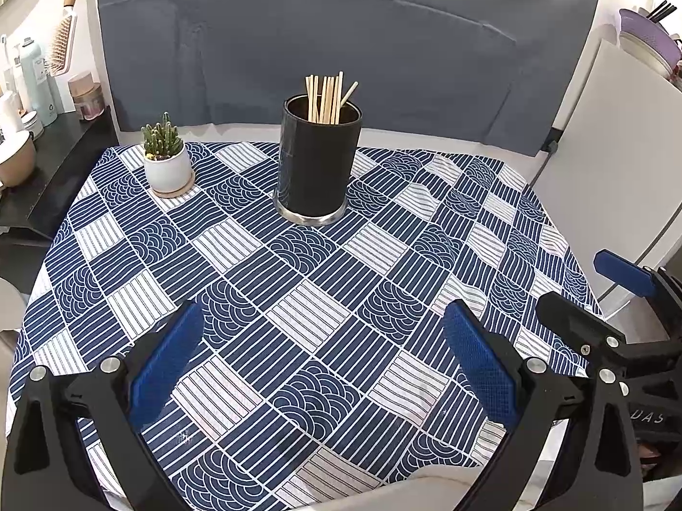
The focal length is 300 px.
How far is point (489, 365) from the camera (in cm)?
7.2
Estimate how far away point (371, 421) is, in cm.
25.5
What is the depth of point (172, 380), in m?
0.08
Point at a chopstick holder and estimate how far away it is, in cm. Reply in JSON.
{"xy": [318, 161], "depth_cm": 36.7}
